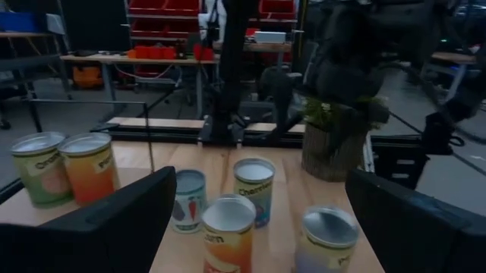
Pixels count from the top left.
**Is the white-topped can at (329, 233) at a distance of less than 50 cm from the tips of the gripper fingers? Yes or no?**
yes

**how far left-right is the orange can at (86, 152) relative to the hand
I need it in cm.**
left: 23.2 cm

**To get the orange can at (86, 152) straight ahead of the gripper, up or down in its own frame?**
down

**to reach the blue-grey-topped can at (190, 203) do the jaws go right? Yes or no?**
no

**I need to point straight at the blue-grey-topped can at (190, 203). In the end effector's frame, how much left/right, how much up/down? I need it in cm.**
left: 9.5 cm / down: 16.7 cm

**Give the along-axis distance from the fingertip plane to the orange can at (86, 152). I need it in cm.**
~21.8 cm

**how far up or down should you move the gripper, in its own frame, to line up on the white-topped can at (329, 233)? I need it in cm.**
down: 14.6 cm

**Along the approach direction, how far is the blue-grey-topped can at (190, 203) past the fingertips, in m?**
~0.223 m

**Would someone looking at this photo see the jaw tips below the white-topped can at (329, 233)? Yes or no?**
no

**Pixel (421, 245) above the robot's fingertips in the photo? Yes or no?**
no

